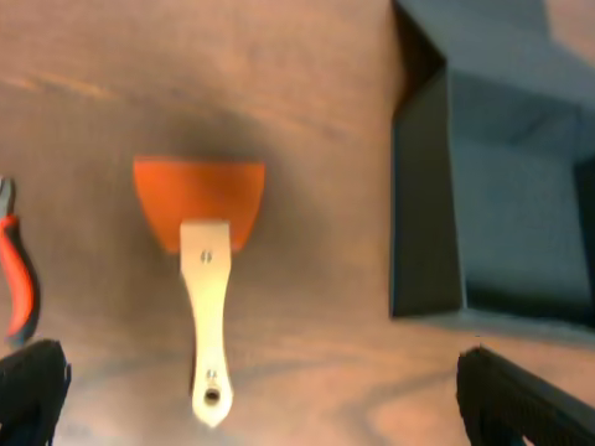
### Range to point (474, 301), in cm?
33.7

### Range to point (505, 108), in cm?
34.2

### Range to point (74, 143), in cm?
27.9

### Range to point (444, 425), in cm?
30.1

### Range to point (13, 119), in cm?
27.1

